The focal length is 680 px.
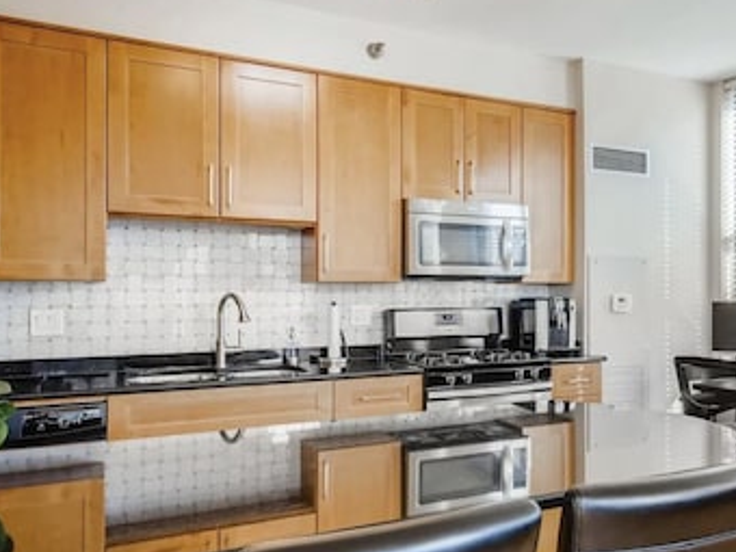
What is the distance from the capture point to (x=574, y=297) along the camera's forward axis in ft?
14.0

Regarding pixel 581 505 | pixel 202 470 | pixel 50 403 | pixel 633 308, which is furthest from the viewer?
pixel 633 308

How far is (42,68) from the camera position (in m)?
3.33

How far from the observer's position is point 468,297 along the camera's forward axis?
4.31 m

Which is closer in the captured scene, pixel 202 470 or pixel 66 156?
pixel 202 470

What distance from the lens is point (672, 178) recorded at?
4.44 metres

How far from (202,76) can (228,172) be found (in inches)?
18.5

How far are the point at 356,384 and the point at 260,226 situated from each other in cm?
104

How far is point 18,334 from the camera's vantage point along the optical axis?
11.5 ft

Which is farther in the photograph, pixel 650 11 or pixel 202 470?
pixel 650 11

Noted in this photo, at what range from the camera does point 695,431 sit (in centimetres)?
171

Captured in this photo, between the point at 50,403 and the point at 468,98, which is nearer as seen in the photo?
the point at 50,403

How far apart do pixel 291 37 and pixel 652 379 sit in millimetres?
3048

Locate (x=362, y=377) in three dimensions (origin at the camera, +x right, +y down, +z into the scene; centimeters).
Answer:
(-1, 51, 348)

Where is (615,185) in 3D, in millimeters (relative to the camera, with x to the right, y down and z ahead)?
(1638, -603, 4305)

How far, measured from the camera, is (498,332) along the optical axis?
14.1 feet

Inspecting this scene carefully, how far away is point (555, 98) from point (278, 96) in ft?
5.85

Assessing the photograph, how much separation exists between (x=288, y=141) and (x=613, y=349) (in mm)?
2361

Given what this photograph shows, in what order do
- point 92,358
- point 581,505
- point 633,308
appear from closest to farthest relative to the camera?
point 581,505
point 92,358
point 633,308

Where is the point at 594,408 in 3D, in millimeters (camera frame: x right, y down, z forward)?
(733, 428, 2106)

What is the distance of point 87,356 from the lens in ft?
11.8

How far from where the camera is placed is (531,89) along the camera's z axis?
4.26 m

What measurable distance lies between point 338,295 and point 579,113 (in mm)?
1941
